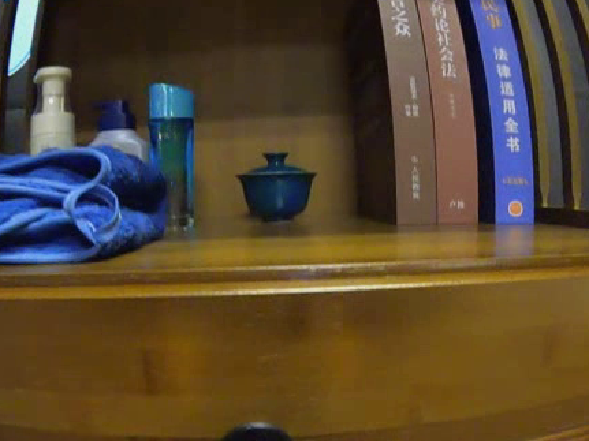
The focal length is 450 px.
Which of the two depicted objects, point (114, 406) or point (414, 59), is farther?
point (414, 59)

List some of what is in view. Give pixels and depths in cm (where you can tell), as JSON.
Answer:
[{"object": "small lidded cup", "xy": [275, 187], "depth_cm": 38.8}, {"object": "pump bottle", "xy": [53, 112], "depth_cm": 35.5}, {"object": "countertop", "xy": [336, 249]}, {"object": "teal bottle", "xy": [171, 152], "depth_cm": 36.1}]

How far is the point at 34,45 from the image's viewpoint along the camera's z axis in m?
0.443

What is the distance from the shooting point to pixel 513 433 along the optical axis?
0.505 feet

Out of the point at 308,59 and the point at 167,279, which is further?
the point at 308,59

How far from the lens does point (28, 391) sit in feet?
0.449

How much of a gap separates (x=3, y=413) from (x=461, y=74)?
0.408m

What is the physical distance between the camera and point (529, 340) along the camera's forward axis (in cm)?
15.3

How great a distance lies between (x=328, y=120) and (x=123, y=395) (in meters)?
0.422

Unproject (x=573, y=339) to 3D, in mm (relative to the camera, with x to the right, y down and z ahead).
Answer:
(118, 52, 155)

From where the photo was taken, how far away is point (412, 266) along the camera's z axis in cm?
15.4

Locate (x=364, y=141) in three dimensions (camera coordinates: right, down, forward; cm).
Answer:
(7.1, -9.4, 44.8)

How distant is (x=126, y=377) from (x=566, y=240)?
0.776 feet

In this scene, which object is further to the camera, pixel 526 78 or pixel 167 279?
pixel 526 78

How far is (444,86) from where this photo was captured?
34.8cm

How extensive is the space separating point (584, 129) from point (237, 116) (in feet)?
1.168

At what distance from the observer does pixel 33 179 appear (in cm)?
19.4

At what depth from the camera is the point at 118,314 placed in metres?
0.140
